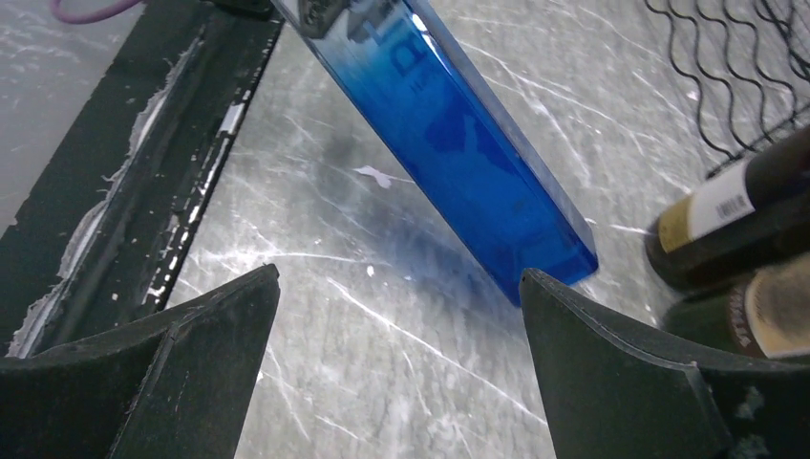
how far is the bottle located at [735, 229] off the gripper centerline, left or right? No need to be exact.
9 in right.
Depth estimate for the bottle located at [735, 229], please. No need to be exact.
11 in.
